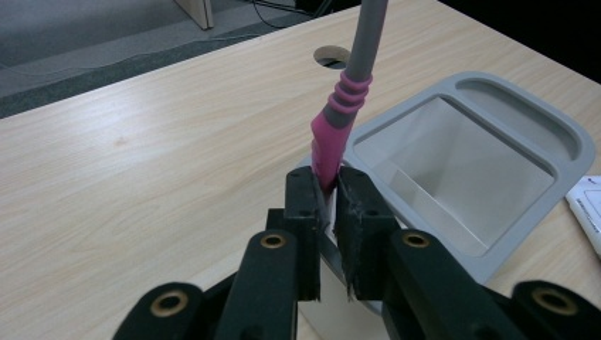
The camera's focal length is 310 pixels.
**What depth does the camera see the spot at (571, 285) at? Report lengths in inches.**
Looks like 8.8 in.

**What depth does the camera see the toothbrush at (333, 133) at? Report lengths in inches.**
Looks like 3.5 in.

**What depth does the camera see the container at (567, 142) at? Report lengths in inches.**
Looks like 6.0 in.

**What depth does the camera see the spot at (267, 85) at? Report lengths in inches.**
Looks like 13.1 in.

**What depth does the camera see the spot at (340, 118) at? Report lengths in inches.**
Looks like 3.4 in.

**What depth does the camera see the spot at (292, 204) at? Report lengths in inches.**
Looks like 3.3 in.

